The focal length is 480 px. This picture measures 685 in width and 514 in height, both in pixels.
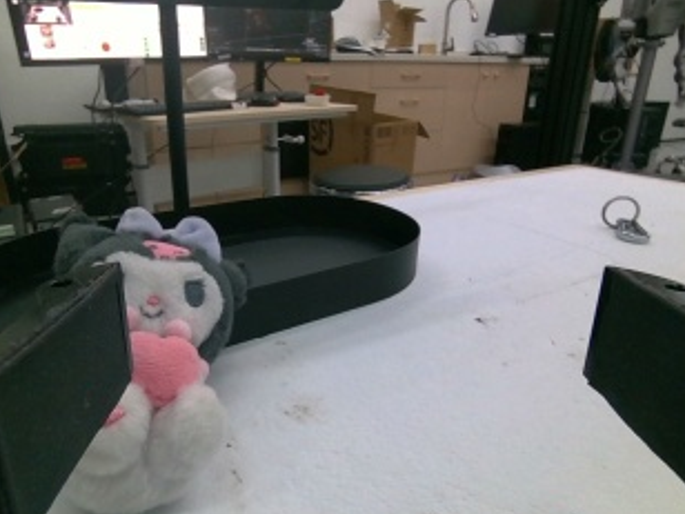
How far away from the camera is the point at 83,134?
217.6 centimetres

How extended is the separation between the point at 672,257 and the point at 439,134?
3082 mm

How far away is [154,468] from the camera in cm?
13.5

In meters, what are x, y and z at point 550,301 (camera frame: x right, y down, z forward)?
(0.127, 0.027, 0.306)

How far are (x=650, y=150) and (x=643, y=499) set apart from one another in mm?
4290

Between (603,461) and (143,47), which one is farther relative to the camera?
(143,47)

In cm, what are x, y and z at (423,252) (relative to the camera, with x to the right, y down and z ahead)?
(6.2, -0.3, 38.0)

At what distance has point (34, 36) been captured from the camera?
1341mm

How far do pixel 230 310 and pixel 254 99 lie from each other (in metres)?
1.703

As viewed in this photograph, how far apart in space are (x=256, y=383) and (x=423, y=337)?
0.094m

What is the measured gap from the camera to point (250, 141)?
7.303 feet

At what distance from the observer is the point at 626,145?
133.88 inches

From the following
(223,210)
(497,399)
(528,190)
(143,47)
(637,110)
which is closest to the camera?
(497,399)

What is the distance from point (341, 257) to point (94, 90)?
2.811 m

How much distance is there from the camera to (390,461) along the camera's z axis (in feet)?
0.574

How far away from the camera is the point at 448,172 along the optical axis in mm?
3477

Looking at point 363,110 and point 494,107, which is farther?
point 494,107

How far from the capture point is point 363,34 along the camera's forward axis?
10.701ft

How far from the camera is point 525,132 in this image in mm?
3283

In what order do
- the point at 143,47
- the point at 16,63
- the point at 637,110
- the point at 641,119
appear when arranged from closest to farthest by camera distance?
the point at 143,47, the point at 16,63, the point at 637,110, the point at 641,119

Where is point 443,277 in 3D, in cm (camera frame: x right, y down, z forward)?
(6.8, 1.4, 33.5)

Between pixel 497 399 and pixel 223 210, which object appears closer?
pixel 497 399

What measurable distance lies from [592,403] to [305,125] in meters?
2.492
